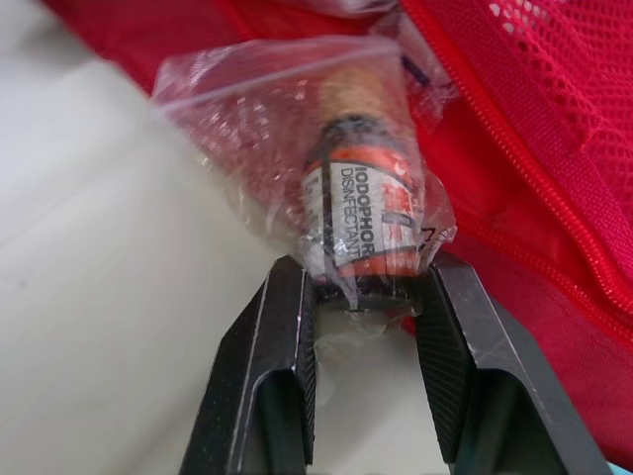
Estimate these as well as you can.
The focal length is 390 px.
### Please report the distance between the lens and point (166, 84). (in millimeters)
Approx. 107 millimeters

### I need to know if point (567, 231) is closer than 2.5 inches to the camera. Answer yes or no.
No

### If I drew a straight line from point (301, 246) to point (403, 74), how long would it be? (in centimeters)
Approx. 5.9 centimeters

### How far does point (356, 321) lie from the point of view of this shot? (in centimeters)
Approx. 7.8 centimeters

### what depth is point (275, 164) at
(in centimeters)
Approx. 9.3 centimeters

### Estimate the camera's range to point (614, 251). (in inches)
Approx. 3.5 inches

